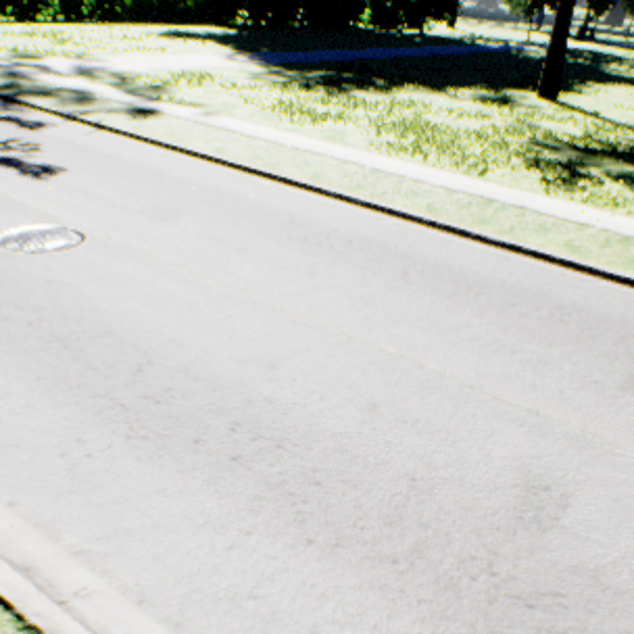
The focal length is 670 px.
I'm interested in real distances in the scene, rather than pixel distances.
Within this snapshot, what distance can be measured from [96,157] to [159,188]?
2.49 meters

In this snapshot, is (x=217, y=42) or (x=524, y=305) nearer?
(x=524, y=305)

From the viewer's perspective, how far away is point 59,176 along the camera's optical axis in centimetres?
1310

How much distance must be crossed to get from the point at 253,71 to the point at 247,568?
26187 mm

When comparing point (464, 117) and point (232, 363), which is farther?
point (464, 117)

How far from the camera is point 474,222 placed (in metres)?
11.8

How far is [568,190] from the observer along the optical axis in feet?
48.3

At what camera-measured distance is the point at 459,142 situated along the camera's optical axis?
18.6m

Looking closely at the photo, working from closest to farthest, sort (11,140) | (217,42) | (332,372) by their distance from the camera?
(332,372), (11,140), (217,42)

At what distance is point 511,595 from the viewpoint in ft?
14.0

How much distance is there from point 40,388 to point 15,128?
11666 millimetres

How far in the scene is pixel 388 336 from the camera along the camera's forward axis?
7.83 meters

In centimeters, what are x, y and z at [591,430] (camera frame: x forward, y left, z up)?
(617, -267, -111)

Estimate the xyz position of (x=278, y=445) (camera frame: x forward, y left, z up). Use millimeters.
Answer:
(5787, 324, -1147)

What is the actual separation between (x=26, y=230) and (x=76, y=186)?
7.81 ft

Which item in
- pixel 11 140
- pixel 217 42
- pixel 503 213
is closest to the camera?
pixel 503 213

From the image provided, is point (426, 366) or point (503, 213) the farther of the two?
point (503, 213)

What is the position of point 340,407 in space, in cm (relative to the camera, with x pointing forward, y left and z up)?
(638, -25, -90)

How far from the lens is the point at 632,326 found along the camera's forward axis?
846cm

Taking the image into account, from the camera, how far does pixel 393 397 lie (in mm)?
6593

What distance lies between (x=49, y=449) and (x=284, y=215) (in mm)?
6985

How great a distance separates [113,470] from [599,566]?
386 cm

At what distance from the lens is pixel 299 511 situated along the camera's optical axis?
197 inches
